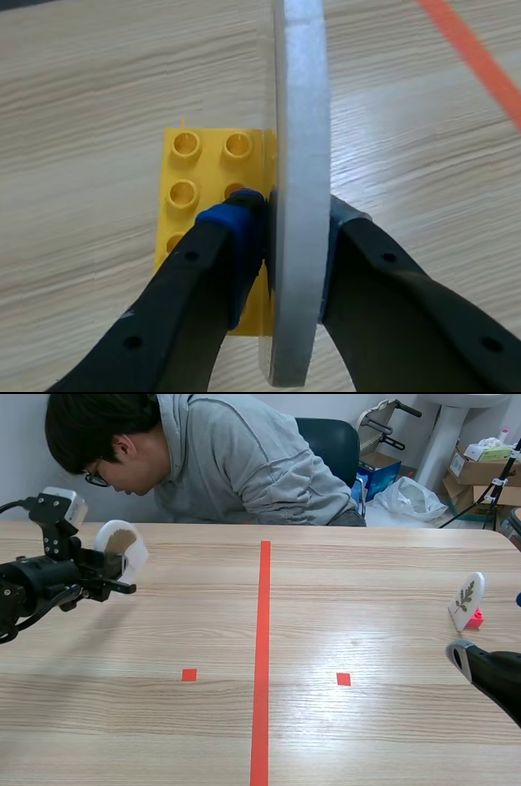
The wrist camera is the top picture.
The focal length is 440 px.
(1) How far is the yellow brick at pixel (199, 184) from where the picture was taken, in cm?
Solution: 18.2
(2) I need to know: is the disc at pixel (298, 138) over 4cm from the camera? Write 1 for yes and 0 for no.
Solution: 1
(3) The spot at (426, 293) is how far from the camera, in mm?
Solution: 97
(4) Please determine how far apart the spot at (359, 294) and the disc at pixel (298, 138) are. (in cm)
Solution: 4.6
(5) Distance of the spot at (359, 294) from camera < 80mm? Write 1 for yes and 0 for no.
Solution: 0
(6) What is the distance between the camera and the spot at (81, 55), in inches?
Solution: 11.6
